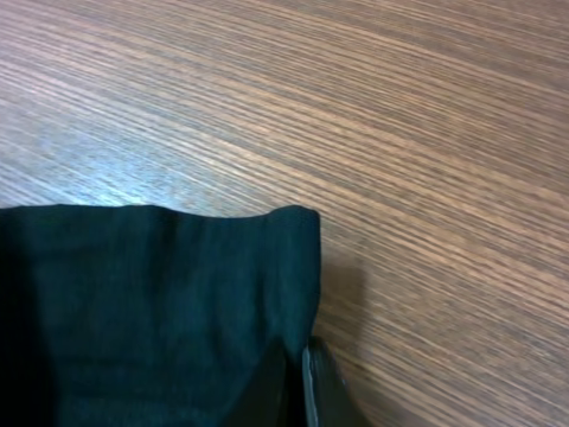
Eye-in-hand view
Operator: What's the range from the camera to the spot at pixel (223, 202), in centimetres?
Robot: 12.7 centimetres.
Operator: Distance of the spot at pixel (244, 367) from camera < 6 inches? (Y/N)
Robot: Y.
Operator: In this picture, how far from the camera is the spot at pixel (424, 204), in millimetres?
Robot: 120 millimetres.
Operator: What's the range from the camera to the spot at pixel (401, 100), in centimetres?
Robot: 13.8 centimetres.
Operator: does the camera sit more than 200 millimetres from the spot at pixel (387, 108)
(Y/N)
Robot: N.
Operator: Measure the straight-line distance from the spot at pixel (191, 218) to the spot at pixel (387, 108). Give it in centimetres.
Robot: 7.8 centimetres.
